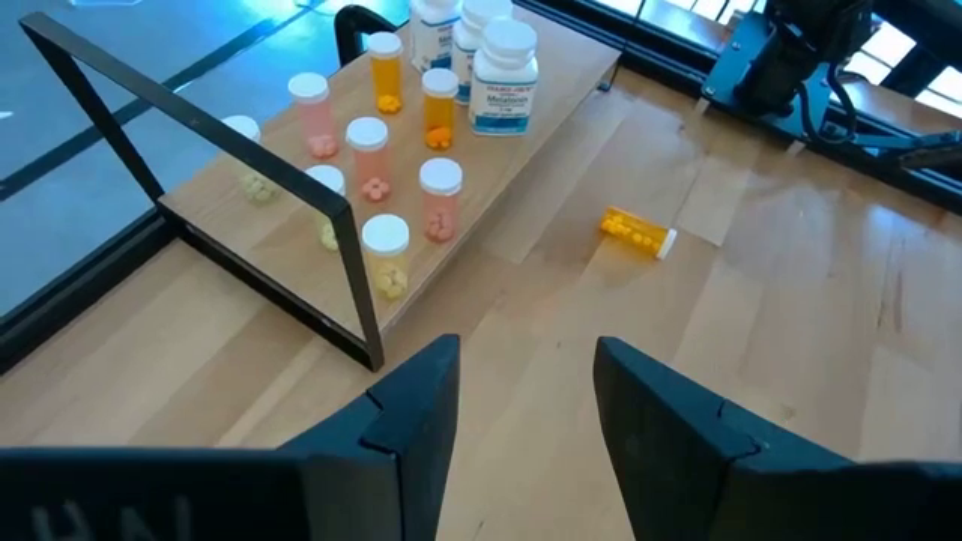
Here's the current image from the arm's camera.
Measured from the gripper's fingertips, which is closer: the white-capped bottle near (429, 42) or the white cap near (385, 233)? white cap
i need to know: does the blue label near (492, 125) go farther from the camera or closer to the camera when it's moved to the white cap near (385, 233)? closer
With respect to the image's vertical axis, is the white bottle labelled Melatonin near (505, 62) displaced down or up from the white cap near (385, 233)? up
